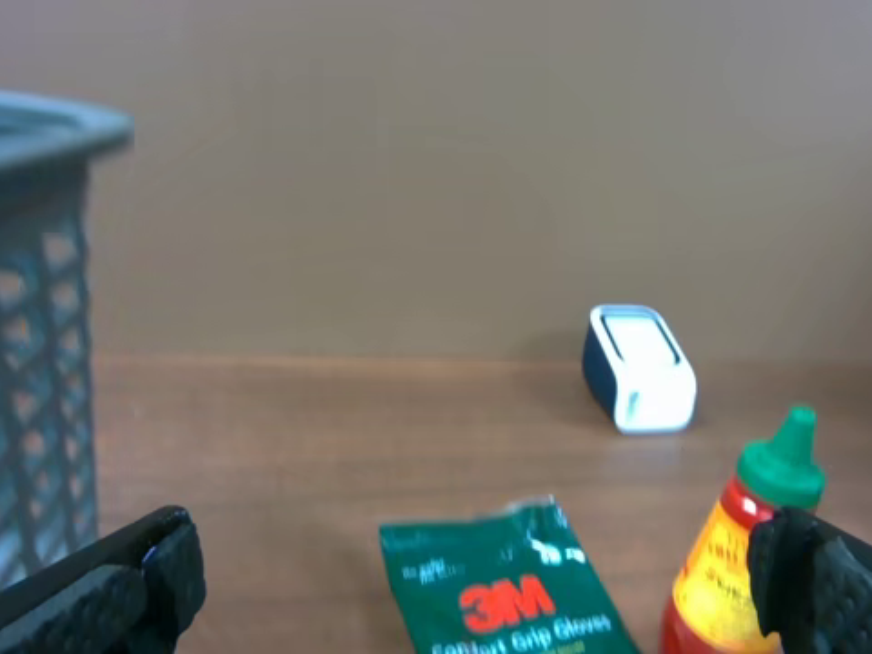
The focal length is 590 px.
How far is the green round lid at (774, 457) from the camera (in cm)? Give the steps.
Real size: about 3.3 cm
Edge pixels: (740, 457), (811, 457)
Apparent size = 811 - 740 = 71 px
Distance = focal length * real size / apparent size = 590 * 3.3 / 71 = 27.4 cm
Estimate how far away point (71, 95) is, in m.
0.514
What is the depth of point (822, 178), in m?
0.687
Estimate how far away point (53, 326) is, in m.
0.233
